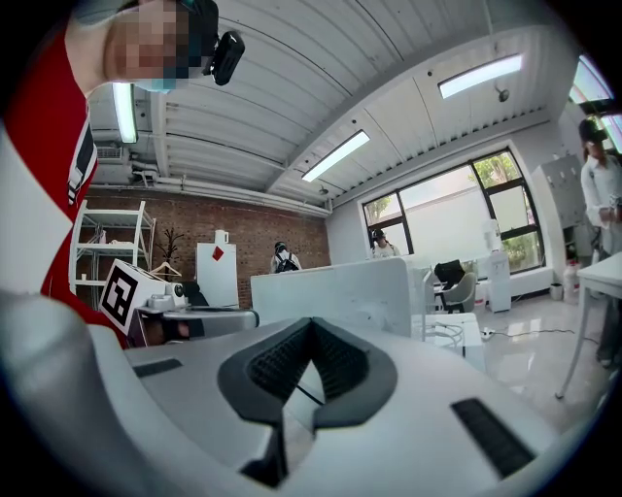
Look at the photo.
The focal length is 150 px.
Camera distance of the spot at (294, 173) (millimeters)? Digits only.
2554
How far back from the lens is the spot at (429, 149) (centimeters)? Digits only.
198.5
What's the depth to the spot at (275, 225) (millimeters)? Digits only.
3072
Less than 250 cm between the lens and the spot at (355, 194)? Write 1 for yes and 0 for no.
0
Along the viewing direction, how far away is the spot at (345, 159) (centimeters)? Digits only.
233.8
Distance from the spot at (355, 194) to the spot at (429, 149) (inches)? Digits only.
71.0
